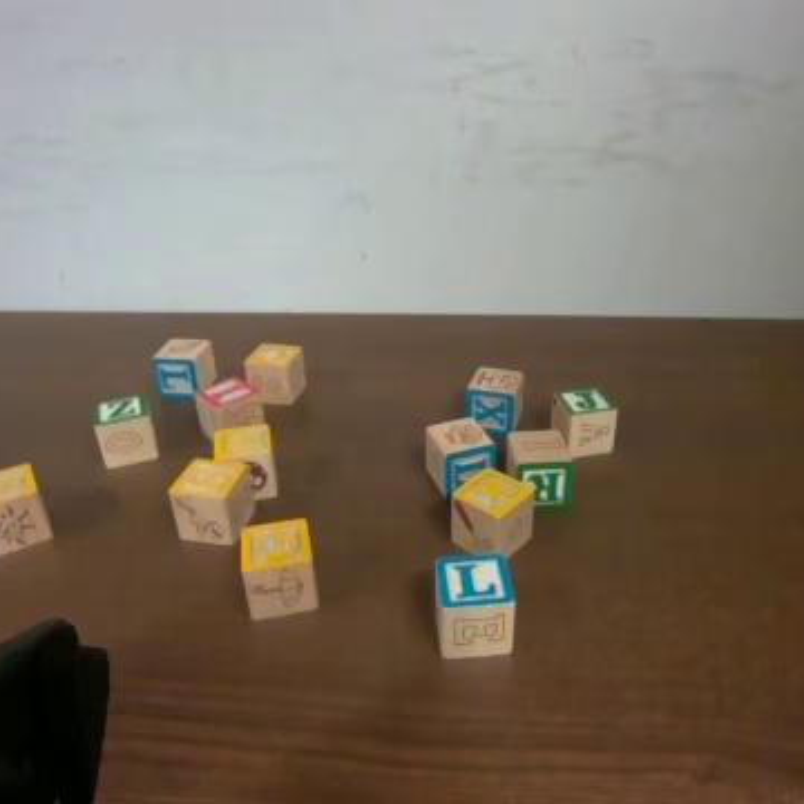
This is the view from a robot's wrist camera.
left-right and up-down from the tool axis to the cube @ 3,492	left: 23 cm / down: 12 cm
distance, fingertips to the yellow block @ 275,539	25 cm
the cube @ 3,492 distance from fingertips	35 cm
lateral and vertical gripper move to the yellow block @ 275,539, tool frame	left: 8 cm / down: 12 cm
